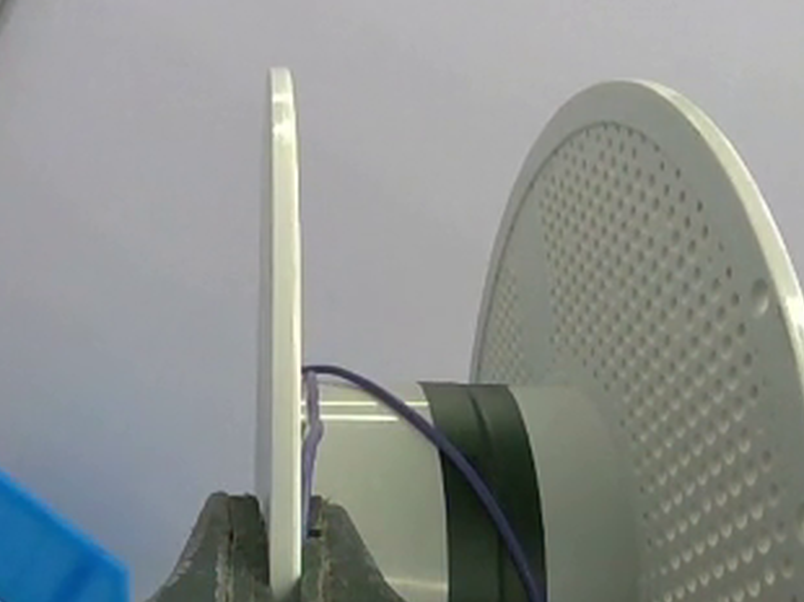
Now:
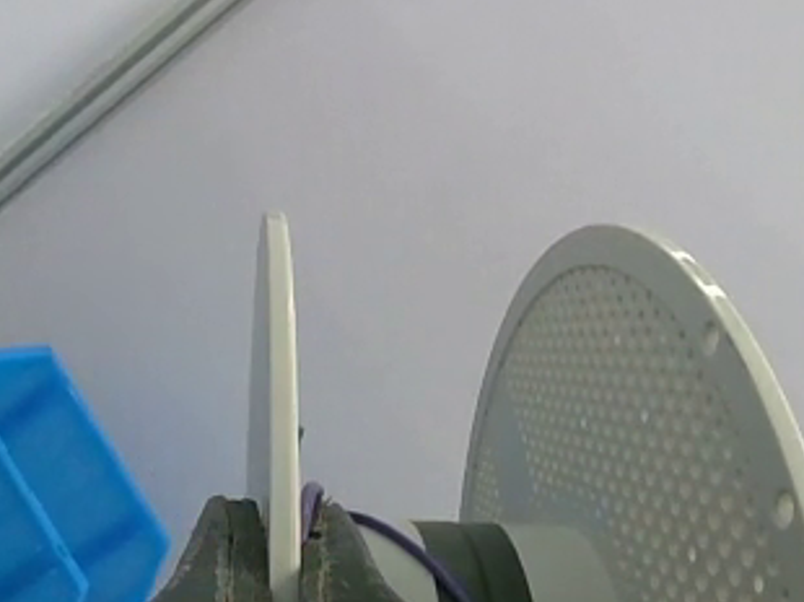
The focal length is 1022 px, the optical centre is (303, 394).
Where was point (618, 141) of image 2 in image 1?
[386, 35]
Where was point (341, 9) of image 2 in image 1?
[84, 8]
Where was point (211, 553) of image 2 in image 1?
on the gripper
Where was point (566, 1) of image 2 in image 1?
out of view
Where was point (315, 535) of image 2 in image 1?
on the gripper
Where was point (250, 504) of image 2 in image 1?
on the gripper
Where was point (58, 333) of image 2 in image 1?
out of view
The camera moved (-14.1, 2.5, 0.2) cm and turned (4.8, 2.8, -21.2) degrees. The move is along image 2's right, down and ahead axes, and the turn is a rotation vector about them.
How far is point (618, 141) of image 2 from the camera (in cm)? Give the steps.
Same point in image 1: (386, 35)
Lens distortion: small
Without the rotation = (386, 35) rotated by (-4.8, -2.8, 21.2) degrees = (441, 172)
Shift in x = 441 - 618 = -177 px
Pixels from centre = 441 - 303 = 138 px
Depth = (focal length * move right - pixels from centre * move ahead) / shift = (1022 * (-14.1) - 138 * 0.2) / (-177) = (-14410.2 - 27.6) / (-177) = -14437.8 / (-177) = 81.6 cm
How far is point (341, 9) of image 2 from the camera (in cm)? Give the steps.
Same point in image 1: (84, 8)
Lens distortion: small
Without the rotation = (84, 8) rotated by (-4.8, -2.8, 21.2) degrees = (176, 38)
Shift in x = 176 - 341 = -165 px
Pixels from centre = 176 - 303 = -127 px
Depth = (focal length * move right - pixels from centre * move ahead) / shift = (1022 * (-14.1) - (-127) * 0.2) / (-165) = (-14410.2 - (-25.4)) / (-165) = -14384.8 / (-165) = 87.2 cm
